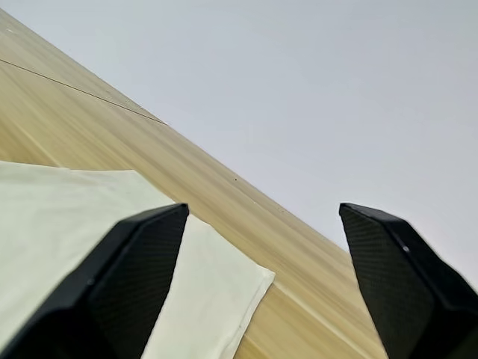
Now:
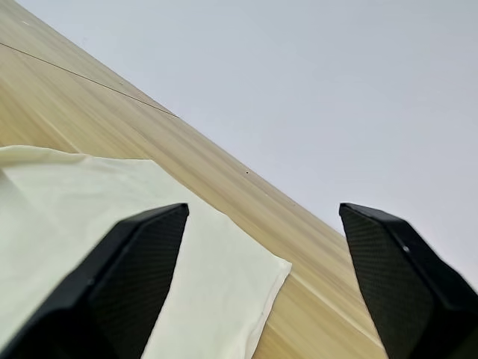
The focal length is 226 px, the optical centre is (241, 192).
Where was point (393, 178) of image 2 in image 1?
[376, 185]
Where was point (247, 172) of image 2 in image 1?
[235, 179]
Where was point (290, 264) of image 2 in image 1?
[274, 273]
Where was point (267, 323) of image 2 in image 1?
[245, 336]
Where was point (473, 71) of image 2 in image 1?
[452, 80]
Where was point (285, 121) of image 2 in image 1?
[271, 129]
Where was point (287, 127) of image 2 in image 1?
[274, 135]
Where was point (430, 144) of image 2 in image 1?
[411, 152]
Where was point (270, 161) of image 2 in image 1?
[257, 169]
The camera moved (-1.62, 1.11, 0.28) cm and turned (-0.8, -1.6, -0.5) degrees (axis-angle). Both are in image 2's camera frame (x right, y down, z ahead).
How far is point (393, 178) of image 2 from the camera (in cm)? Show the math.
Same point in image 1: (376, 185)
Lens distortion: small
Without the rotation = (376, 185) rotated by (0.8, 1.6, 0.5) degrees = (385, 183)
Shift in x = 385 - 393 = -8 px, too small to triangulate
Estimated depth ≈ 51.1 cm
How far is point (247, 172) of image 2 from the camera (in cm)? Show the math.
Same point in image 1: (235, 179)
Lens distortion: small
Without the rotation = (235, 179) rotated by (0.8, 1.6, 0.5) degrees = (241, 176)
Shift in x = 241 - 247 = -6 px, too small to triangulate
Estimated depth ≈ 61.7 cm
